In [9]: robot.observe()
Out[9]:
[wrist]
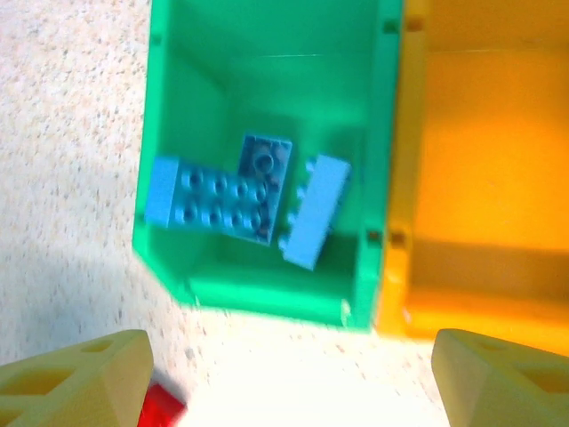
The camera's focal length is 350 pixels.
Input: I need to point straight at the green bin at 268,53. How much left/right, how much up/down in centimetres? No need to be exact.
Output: left by 1 centimeter, up by 7 centimeters
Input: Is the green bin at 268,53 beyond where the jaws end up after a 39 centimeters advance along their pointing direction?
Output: no
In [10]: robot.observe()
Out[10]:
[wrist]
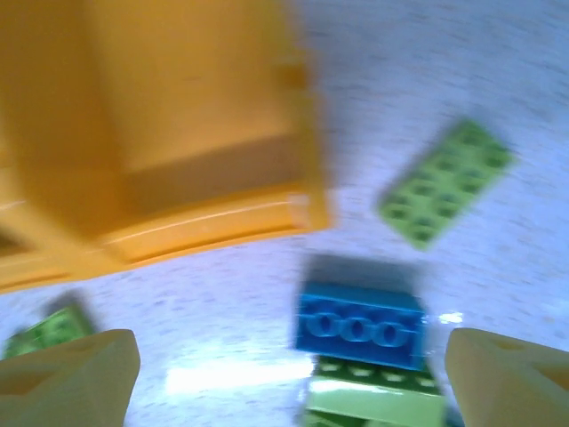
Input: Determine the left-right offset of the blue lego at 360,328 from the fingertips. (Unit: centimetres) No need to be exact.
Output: right by 4 centimeters
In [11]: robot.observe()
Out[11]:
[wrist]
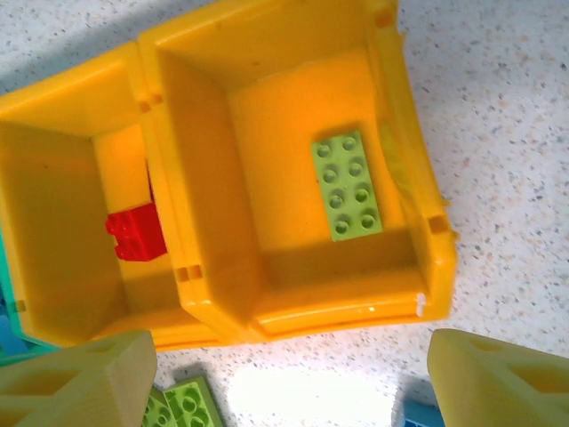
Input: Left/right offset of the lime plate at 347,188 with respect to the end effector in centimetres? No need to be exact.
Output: right by 4 centimeters
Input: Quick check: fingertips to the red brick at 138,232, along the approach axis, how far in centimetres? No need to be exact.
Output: 10 centimeters
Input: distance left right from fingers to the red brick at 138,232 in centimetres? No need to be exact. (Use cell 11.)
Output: left by 9 centimeters
